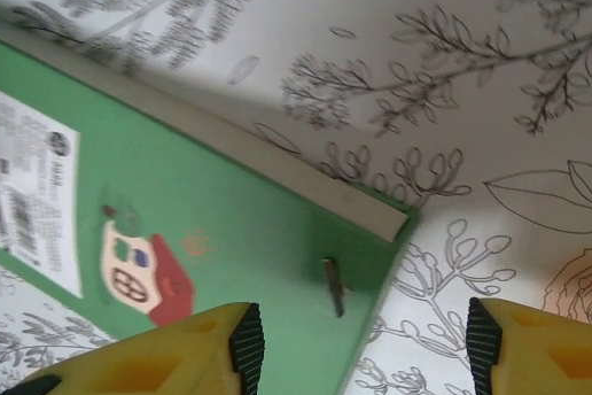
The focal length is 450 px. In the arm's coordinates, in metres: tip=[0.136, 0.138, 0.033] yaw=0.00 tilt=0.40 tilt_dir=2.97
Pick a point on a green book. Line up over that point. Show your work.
Green book: pixel (122, 216)
Where the gripper would land: (376, 299)
Offset right in the picture ≈ -0.073 m
Offset up in the picture ≈ 0.007 m
Picture right, in the arm's axes = (cos(yaw), sin(yaw)) = (cos(0.00), sin(0.00)) = (1.000, 0.000)
Picture up, in the arm's axes = (-sin(yaw), cos(yaw)) = (0.000, 1.000)
Move = offset right · picture right + offset up · picture up = -0.073 · (1.000, 0.000) + 0.007 · (0.000, 1.000) = (-0.073, 0.007) m
New position = tip + move = (0.136, 0.138) + (-0.073, 0.007) = (0.063, 0.145) m
Distance to move = √((-0.073)² + 0.007²) = 0.073 m
Lined up before moving (within 0.02 m)? 0.073 ≥ 0.02, so no
